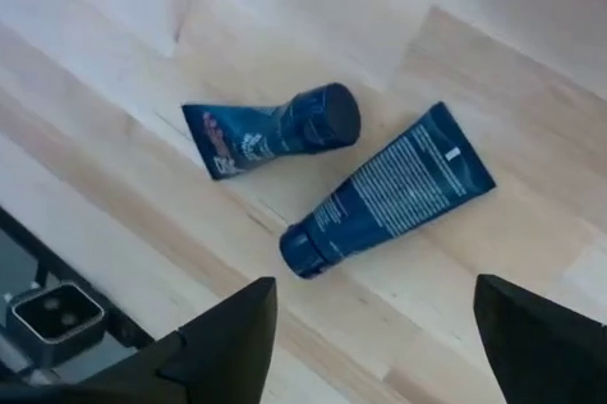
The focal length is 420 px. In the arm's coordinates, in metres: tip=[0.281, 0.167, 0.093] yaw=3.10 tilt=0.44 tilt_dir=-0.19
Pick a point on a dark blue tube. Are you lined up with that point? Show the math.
Dark blue tube: pixel (426, 174)
Going straight down, the gripper lands at: (460, 210)
Gap right in the image ~ -0.016 m
Gap up in the image ~ 0.017 m
Image right, in the arm's axes = (cos(yaw), sin(yaw)) = (cos(3.10), sin(3.10)) = (-0.999, 0.042)
Image up, in the arm's axes = (-sin(yaw), cos(yaw)) = (-0.042, -0.999)
Move = gap right * image right + gap up * image up = -0.016 * (-0.999, 0.042) + 0.017 * (-0.042, -0.999) = (0.015, -0.018) m
New position = tip + move = (0.281, 0.167) + (0.015, -0.018) = (0.296, 0.149) m
Distance to move = sqrt(0.015**2 + (-0.018)**2) = 0.023 m
Lined up (within 0.02 m)? 0.023 >= 0.02, so no
